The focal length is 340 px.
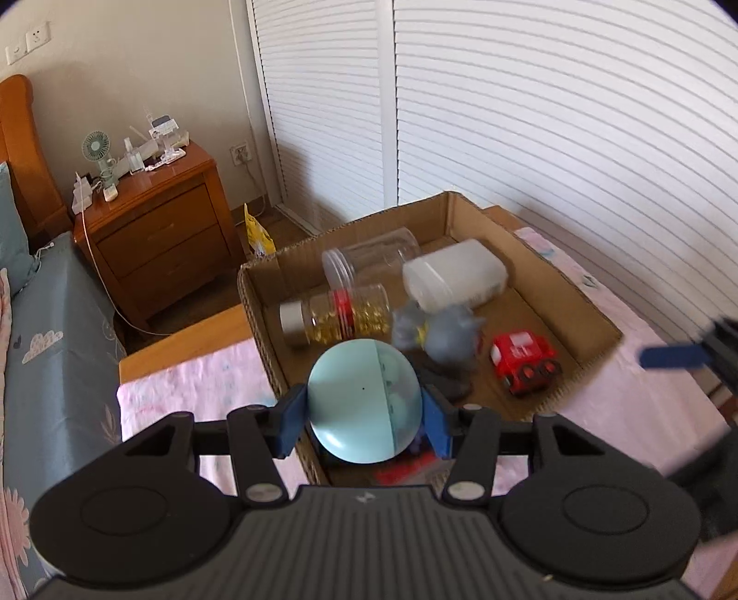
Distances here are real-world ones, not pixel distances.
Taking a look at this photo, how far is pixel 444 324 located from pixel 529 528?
0.215m

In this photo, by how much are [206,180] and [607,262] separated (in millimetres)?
985

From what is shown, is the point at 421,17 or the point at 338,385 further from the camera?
the point at 421,17

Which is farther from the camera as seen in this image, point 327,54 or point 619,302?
point 327,54

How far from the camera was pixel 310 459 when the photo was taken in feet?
0.601

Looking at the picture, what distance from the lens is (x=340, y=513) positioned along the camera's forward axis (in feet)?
0.178

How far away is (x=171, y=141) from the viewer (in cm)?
90.9

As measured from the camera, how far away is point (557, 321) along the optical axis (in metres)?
0.283

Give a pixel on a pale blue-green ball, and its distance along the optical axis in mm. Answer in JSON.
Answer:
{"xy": [365, 400], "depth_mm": 136}

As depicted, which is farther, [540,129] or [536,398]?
[540,129]

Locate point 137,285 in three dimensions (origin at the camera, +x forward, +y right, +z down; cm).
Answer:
(89.6, -70.4, -7.6)

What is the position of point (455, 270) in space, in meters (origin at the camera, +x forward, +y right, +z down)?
(0.300, 0.081, -0.036)

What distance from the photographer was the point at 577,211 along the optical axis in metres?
0.444

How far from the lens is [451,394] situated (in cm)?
25.5

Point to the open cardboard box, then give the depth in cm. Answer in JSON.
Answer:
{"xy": [595, 319], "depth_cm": 23.7}

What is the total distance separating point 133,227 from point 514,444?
1015 mm

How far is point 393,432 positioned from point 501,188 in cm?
54.0

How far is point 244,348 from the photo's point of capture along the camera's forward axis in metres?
0.326

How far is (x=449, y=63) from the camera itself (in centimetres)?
46.3
